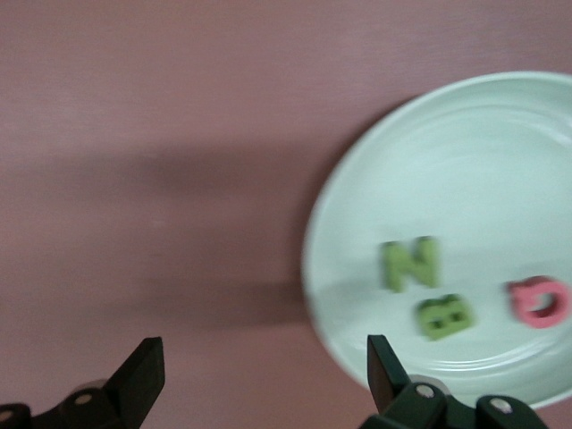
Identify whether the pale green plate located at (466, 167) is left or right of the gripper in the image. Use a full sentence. Relative to the gripper, the pale green plate located at (466, 167) is on the right.
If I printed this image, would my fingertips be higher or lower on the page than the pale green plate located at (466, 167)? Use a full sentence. The fingertips are lower in the image.
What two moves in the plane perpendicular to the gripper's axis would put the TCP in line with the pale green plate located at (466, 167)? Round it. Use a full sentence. The sideways and vertical offset from the gripper's axis to the pale green plate located at (466, 167) is 0.11 meters to the right and 0.08 meters up.
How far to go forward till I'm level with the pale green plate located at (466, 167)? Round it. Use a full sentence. Depth-wise, along the approach, the pale green plate located at (466, 167) lies in front of the fingers by 0.04 meters.
